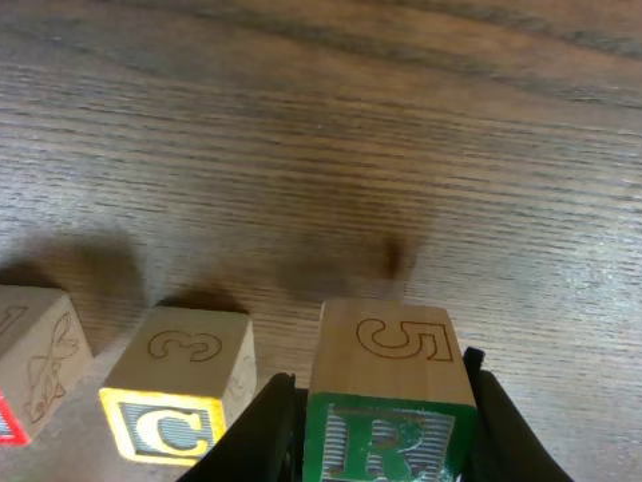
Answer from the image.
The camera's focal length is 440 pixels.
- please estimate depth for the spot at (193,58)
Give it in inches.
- About 3.7 in.
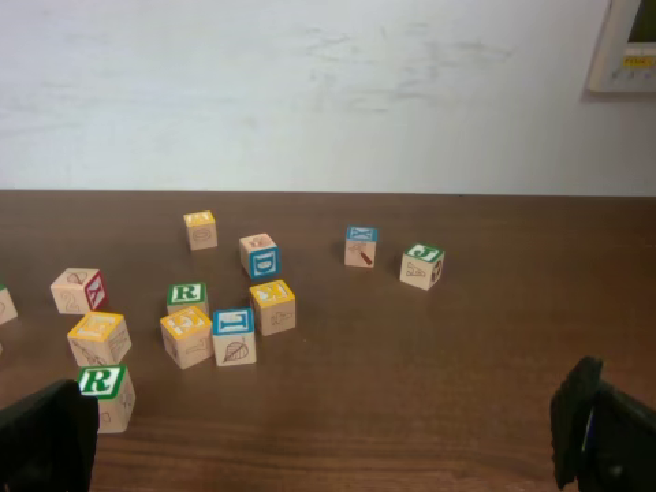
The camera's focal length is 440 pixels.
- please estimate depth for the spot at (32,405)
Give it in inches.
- About 2.9 in.
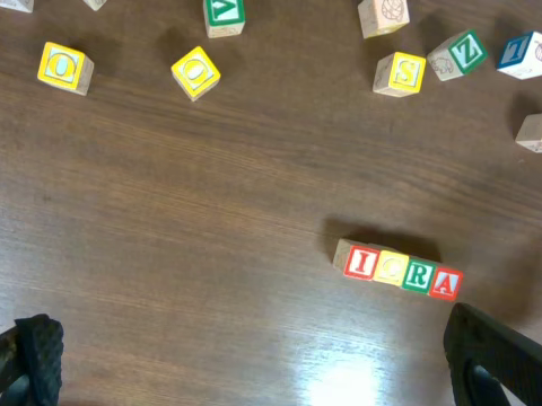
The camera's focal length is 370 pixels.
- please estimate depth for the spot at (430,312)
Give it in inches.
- About 16.1 in.
